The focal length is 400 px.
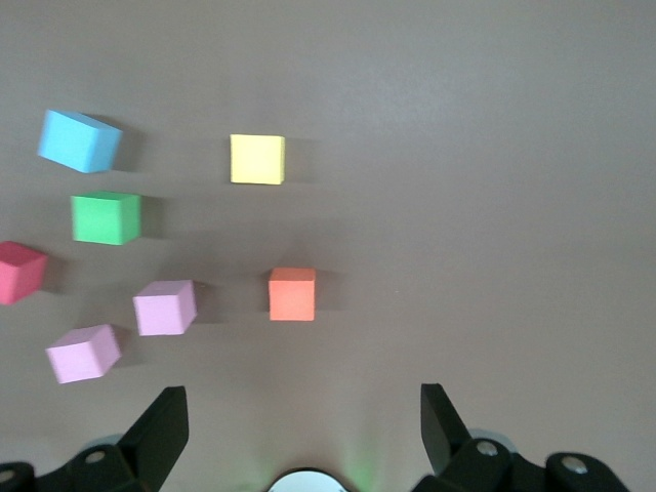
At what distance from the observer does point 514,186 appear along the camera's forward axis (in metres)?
0.58

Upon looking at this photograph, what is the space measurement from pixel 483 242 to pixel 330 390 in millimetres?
344

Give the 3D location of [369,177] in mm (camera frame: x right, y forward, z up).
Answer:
(56, 571, 100)

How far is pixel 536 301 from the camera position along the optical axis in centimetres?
62.6

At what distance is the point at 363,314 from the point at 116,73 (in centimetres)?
49.1

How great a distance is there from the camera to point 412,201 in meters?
0.58

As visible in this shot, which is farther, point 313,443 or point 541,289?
point 313,443

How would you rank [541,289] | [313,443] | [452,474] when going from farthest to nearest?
[313,443], [541,289], [452,474]

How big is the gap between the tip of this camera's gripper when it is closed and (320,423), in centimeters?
57.2

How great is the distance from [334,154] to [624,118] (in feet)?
1.35

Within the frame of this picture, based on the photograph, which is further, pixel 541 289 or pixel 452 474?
pixel 541 289

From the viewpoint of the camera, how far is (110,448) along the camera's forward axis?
108mm

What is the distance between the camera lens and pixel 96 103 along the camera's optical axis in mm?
540

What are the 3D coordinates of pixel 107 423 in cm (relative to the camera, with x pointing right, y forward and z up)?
(-38.3, 67.4, -30.3)

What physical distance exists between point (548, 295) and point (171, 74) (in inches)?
25.46

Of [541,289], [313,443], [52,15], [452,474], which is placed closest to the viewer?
[452,474]

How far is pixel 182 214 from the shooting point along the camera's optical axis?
58.3 cm

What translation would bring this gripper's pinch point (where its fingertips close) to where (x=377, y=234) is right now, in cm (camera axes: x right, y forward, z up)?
(8.1, 43.0, 8.0)

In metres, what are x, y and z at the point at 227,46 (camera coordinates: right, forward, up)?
(-0.137, 0.522, 0.267)

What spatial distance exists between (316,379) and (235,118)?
1.402 feet

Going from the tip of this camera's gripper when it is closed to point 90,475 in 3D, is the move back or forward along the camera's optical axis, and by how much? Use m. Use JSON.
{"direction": "back", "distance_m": 0.068}

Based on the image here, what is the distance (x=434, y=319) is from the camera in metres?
0.63

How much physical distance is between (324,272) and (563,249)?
1.206 ft

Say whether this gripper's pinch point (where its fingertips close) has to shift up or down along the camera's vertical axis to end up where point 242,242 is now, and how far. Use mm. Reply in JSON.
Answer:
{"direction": "up", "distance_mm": 68}

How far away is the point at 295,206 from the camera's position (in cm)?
58.1

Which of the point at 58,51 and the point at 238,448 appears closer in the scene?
the point at 58,51

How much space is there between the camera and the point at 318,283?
613mm
